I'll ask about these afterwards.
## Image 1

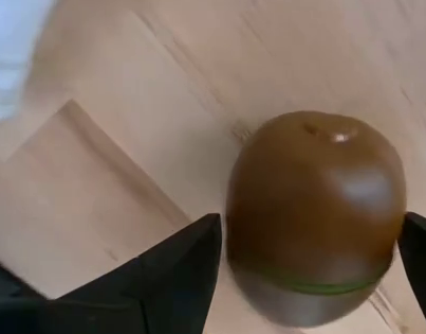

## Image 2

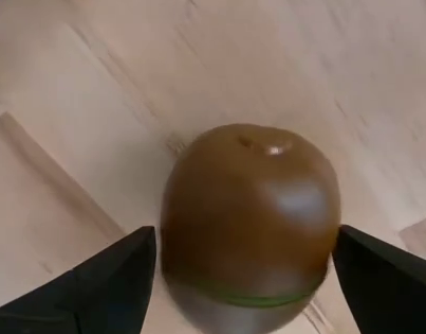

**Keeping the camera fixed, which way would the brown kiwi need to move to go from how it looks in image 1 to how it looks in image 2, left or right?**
left

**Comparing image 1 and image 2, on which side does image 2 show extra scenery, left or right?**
right

